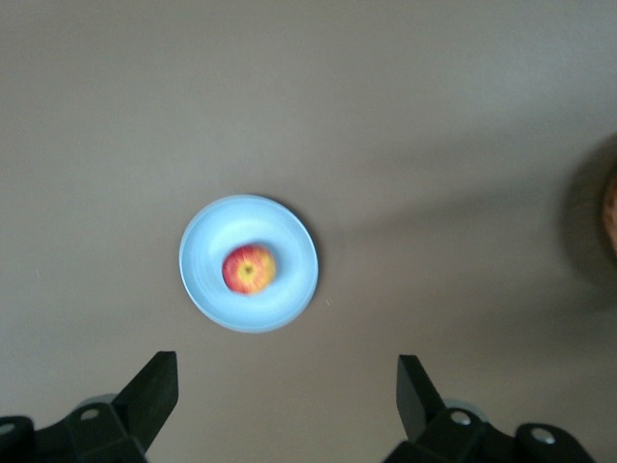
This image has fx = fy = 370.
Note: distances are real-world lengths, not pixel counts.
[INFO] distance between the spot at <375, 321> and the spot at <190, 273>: 28.5 centimetres
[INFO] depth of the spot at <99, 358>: 60.5 centimetres
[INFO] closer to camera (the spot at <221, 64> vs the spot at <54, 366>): The spot at <221, 64>
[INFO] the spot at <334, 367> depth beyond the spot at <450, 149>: 7.7 centimetres
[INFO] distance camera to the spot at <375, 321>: 56.6 centimetres
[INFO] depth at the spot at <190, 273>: 54.8 centimetres
